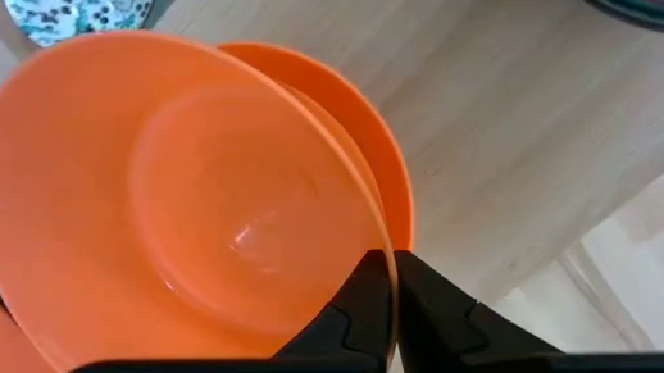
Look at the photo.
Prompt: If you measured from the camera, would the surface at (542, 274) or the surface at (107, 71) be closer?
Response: surface at (107, 71)

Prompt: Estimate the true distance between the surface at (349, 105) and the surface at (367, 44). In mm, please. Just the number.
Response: 55

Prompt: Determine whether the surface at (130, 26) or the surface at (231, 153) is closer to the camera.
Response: surface at (231, 153)

